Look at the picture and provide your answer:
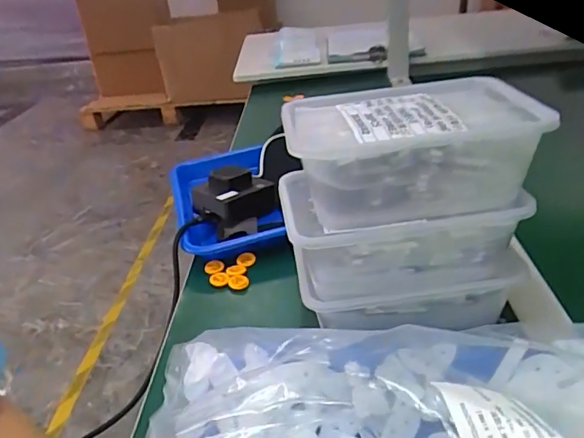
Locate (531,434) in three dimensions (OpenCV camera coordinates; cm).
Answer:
(9.7, 8.8, 20.4)

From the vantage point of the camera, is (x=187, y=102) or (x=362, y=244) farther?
(x=187, y=102)

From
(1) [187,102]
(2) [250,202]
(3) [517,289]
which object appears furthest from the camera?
(1) [187,102]

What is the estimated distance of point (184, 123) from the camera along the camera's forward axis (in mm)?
2801

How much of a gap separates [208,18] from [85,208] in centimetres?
118.3

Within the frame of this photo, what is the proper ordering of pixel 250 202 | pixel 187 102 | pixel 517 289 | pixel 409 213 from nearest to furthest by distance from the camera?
pixel 409 213, pixel 517 289, pixel 250 202, pixel 187 102

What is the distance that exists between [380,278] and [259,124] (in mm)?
931

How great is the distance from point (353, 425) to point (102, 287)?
1.576m

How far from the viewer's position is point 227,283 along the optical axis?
495 millimetres

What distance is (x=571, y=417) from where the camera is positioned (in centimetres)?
30.2

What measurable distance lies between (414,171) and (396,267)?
7.5 cm

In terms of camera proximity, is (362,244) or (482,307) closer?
(362,244)

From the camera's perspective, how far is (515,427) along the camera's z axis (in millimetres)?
208

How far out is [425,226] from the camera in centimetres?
34.1

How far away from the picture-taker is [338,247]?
33.9 centimetres

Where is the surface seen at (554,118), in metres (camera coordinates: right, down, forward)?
(0.159, -0.061, 0.305)

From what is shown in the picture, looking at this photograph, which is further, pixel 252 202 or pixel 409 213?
pixel 252 202

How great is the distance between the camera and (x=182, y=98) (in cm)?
266.3

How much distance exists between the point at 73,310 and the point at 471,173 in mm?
1511

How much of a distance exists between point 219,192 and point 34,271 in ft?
4.860

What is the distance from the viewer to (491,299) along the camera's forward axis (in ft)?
1.248

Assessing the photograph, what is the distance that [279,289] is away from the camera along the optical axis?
48.5 centimetres

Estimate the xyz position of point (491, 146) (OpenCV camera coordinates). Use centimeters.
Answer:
(12.6, -4.6, 31.7)
